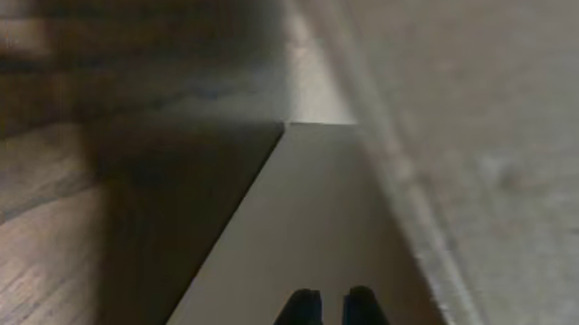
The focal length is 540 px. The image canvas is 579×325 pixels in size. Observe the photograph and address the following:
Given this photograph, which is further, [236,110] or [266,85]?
[266,85]

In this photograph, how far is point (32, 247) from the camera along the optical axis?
4.45 inches

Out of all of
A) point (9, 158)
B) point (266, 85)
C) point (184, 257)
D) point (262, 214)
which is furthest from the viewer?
point (266, 85)

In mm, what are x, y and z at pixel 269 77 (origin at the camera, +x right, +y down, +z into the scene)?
(-9, -42, 264)

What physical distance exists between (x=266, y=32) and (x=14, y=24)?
6.53 inches

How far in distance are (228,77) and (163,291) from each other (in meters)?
0.086

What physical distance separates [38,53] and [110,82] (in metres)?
0.026

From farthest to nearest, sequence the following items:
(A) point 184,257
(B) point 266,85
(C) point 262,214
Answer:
(B) point 266,85, (C) point 262,214, (A) point 184,257

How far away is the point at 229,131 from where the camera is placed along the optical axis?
0.216 meters

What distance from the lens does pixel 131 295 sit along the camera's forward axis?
149 mm

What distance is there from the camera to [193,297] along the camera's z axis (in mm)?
180

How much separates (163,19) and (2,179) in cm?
7.3

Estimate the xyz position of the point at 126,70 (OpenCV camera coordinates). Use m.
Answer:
(-0.042, -0.024, 0.142)

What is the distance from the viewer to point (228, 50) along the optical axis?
0.211 meters

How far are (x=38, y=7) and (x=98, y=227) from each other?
5.3 cm

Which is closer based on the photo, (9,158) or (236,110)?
(9,158)

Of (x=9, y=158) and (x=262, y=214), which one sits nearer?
(x=9, y=158)

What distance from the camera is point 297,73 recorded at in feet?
1.050

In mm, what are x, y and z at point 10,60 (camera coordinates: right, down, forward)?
(-52, -19, 103)

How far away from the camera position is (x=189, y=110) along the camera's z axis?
180 millimetres

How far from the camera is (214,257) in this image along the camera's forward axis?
19.8 cm

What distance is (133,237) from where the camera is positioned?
5.87 inches
